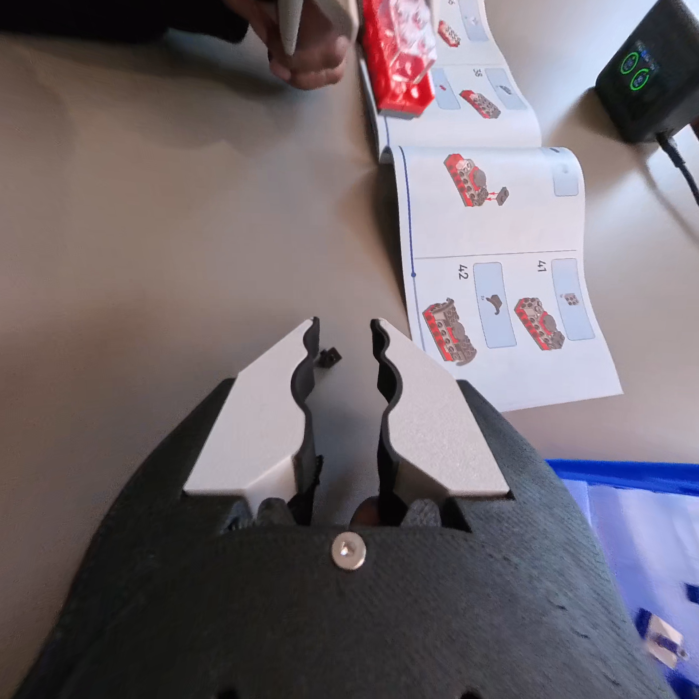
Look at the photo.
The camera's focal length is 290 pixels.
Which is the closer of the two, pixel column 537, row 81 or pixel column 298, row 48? pixel column 298, row 48
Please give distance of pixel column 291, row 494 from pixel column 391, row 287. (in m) approximately 0.141 m
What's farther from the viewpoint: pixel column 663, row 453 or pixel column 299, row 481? pixel column 663, row 453
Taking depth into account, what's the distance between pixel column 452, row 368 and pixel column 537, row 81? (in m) approximately 0.278 m
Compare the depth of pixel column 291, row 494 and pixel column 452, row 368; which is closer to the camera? pixel column 291, row 494
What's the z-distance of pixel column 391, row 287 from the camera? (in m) approximately 0.185 m
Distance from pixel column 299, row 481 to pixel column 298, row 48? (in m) approximately 0.229 m
